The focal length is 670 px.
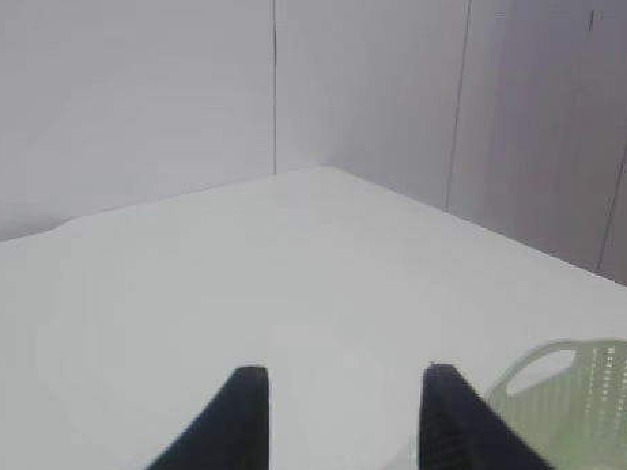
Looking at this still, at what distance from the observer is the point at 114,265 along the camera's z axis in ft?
2.37

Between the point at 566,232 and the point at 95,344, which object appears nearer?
the point at 95,344

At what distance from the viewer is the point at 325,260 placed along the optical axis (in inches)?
29.22

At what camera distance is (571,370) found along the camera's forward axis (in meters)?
0.43

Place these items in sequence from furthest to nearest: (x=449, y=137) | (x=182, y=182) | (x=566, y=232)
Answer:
(x=566, y=232)
(x=449, y=137)
(x=182, y=182)

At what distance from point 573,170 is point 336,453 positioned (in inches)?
47.38

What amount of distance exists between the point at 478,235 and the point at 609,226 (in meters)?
1.01

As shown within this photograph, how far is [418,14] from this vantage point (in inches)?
41.78

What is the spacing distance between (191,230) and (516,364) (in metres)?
0.50

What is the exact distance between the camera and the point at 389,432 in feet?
1.59

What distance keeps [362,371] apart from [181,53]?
0.50 metres

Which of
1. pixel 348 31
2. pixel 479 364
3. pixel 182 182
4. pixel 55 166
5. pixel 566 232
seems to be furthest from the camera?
pixel 566 232

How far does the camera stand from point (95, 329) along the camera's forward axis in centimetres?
60.5

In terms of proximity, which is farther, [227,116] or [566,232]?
[566,232]

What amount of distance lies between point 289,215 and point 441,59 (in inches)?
17.93

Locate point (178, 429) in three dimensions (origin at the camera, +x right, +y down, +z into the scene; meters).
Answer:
(-0.097, 0.140, 0.485)

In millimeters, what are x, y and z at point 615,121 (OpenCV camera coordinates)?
(692, -260, 1524)

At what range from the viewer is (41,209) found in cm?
81.2

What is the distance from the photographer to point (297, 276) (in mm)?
707

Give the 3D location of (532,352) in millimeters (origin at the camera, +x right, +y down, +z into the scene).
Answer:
(133, 71, 403)

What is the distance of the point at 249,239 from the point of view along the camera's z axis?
787 mm

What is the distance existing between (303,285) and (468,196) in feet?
2.31

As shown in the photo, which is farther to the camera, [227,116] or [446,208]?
[446,208]
